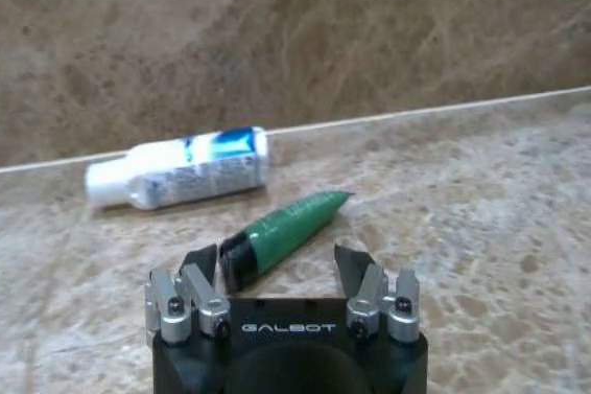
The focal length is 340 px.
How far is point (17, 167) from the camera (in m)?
0.317
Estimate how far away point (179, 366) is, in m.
0.107
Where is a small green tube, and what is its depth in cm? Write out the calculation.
Position in the image: (269, 239)
Edge pixels: (224, 272), (331, 191)
Apparent size = √((331 − 224)² + (272 − 191)²) = 134 px
Physical size ≈ 9.5 cm
Depth = focal length × physical size / apparent size = 340 × 9.5 / 134 = 24.1 cm
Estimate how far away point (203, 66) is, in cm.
31.3
